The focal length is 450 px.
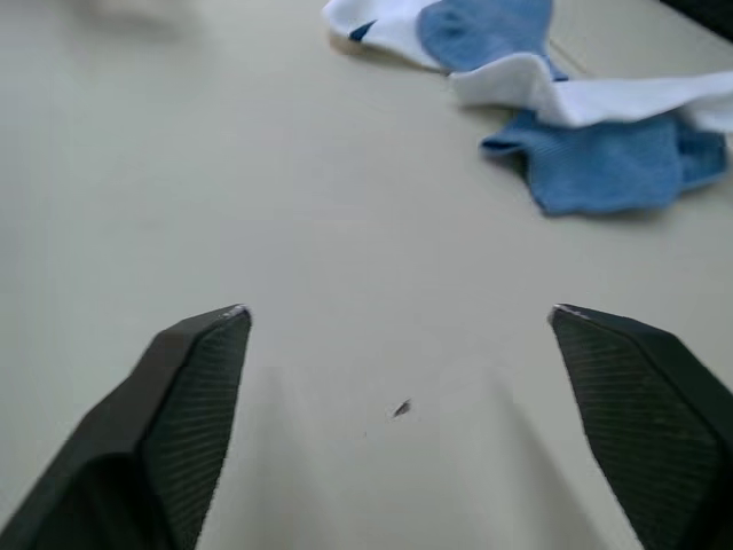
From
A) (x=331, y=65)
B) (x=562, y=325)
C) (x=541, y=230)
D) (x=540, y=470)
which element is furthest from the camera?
(x=331, y=65)

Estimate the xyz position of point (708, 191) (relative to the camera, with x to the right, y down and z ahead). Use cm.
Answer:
(17.7, -4.2, 22.8)

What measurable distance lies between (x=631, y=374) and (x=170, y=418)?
0.072 metres

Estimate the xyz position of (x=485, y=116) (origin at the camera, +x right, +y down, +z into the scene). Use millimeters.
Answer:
(66, -86, 247)

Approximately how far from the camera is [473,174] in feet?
0.707

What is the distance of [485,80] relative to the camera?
9.49 inches

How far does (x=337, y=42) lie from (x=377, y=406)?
0.760 feet

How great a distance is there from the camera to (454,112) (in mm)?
245

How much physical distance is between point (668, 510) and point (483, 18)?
0.938 feet

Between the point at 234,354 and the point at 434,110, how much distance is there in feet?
0.644

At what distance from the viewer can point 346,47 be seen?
275 millimetres

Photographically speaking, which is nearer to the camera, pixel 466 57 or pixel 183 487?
pixel 183 487

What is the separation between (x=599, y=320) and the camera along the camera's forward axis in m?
0.085

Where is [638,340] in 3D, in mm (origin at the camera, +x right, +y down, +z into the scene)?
(45, 11, 73)

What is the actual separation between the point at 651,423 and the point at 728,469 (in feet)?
0.042

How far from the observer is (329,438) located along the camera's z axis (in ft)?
0.424

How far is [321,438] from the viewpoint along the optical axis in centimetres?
12.8

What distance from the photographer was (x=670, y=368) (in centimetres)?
6.7

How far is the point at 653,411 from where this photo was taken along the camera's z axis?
0.067 metres

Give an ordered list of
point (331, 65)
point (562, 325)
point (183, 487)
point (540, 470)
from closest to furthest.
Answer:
point (183, 487), point (562, 325), point (540, 470), point (331, 65)

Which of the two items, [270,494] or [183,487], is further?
[270,494]

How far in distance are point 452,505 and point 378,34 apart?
25.6 cm
